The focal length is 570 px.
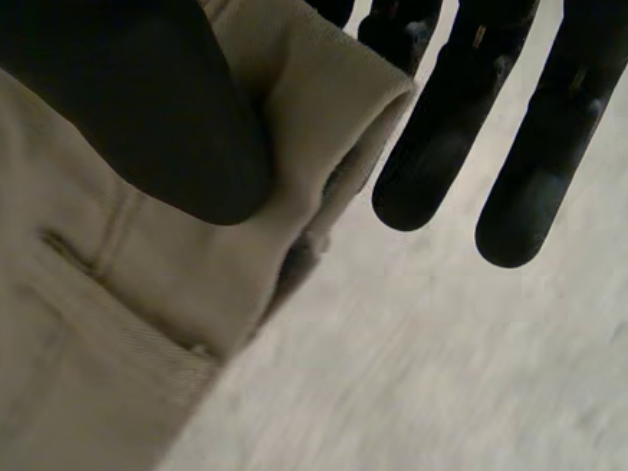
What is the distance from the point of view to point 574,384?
59.7 cm

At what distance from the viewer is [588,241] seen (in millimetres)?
692

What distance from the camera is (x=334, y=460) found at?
52.0 cm

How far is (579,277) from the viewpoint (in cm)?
66.5

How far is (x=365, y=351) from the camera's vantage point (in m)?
0.574

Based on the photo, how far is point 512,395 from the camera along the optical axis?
1.899 ft

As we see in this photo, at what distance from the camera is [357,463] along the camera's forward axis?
0.523 metres

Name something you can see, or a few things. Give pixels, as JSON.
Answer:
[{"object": "shorts", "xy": [9, 384]}]

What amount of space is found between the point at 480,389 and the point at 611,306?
209 millimetres

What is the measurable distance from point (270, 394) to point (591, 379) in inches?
13.78

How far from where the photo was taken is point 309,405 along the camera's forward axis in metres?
0.540

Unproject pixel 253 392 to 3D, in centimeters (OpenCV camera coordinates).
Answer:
(-5.7, 15.0, 53.7)

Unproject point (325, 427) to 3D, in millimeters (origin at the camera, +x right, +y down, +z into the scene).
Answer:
(11, 182, 533)

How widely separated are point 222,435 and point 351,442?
0.397ft

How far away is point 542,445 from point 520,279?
0.607 feet
